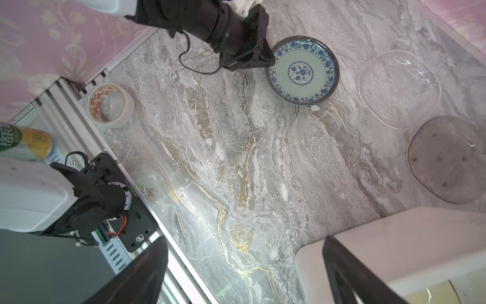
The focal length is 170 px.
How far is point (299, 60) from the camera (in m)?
0.366
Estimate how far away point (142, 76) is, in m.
0.396
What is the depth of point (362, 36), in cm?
37.7
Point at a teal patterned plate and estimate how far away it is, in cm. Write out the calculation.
Pixel: (302, 77)
Edge pixels: (293, 103), (313, 39)
Span in the image = √((313 − 293)² + (103 − 39)²) = 67 px
Actual span ≈ 13.3 cm
Depth = focal length × actual span / span in the image = 170 × 13.3 / 67 = 33.7 cm
